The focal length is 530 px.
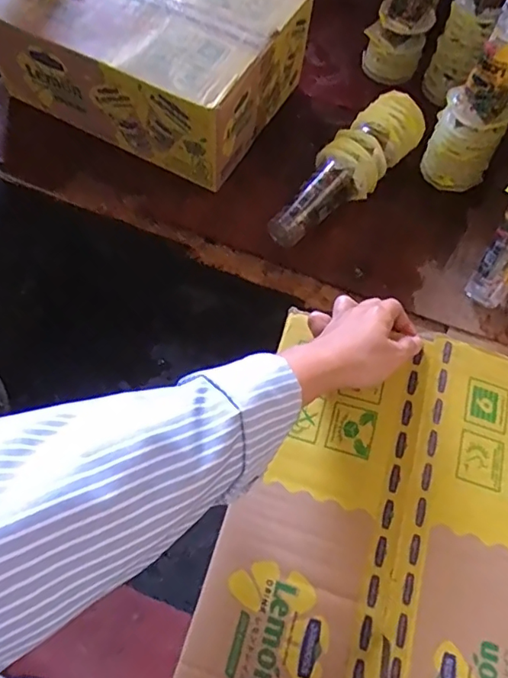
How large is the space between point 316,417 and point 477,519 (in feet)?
0.435

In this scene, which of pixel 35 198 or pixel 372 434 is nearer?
pixel 372 434

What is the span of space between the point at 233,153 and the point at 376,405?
0.389m

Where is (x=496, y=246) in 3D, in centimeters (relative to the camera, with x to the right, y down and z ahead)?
(25.7, -9.8, 57.5)

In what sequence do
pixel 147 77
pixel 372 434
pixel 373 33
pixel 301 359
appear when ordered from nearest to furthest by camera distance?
1. pixel 301 359
2. pixel 372 434
3. pixel 147 77
4. pixel 373 33

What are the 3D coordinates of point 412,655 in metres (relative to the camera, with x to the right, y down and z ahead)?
(0.101, 0.202, 0.354)

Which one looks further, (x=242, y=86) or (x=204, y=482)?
(x=242, y=86)

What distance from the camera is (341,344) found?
371 millimetres

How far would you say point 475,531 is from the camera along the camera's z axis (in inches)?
15.32

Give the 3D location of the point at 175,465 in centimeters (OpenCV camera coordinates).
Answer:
(-3.9, 6.2, 26.4)

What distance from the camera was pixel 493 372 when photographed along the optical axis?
438mm

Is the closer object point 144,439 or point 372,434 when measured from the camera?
point 144,439

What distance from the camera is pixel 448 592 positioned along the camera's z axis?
37.2 centimetres

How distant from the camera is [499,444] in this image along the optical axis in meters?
0.416

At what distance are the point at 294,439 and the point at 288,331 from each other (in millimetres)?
94

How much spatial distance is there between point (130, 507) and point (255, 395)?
0.097 metres

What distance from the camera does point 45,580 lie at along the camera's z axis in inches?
8.41

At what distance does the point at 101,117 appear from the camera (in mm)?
676

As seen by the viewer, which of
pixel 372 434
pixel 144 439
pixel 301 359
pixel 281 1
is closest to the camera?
pixel 144 439

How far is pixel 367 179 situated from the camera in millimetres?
641

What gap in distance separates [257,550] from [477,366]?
224 millimetres

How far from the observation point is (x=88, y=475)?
23.4 cm

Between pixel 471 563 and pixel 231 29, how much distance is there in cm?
58.9
